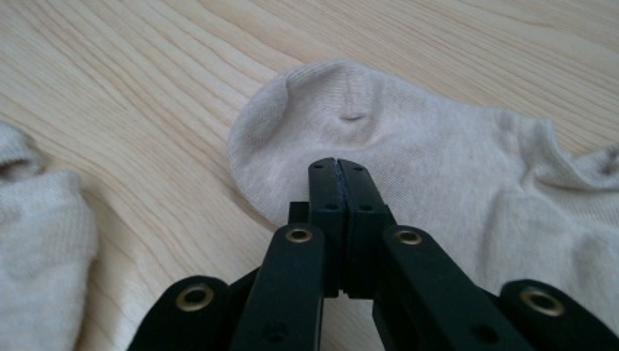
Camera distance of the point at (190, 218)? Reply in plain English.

The point at (190, 218) appears at a camera distance of 4.3in.

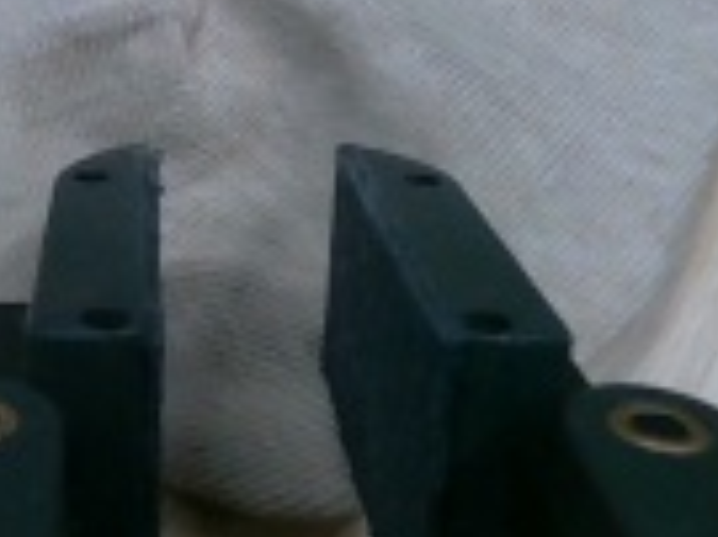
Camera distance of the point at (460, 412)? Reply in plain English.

The point at (460, 412) appears at a camera distance of 2.9in.

